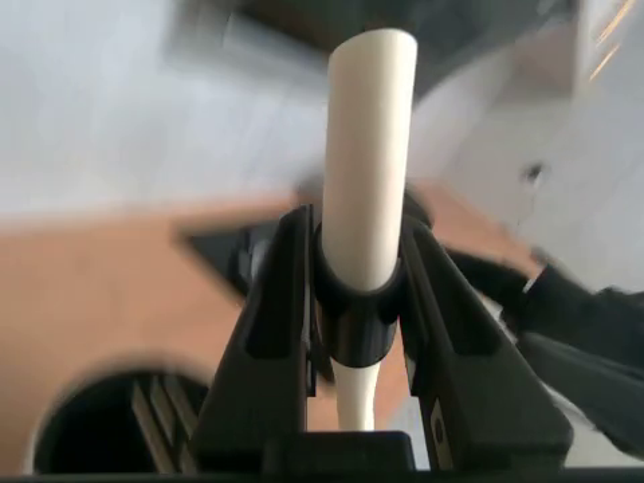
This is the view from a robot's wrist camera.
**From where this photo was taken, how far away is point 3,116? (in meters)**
0.535 m

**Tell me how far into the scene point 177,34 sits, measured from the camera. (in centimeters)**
60.5 cm

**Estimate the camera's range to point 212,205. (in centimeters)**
90.1 cm

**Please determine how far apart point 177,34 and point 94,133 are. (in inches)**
7.3 in

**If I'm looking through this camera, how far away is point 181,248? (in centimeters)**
75.5 cm

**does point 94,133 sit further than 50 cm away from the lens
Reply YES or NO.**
YES

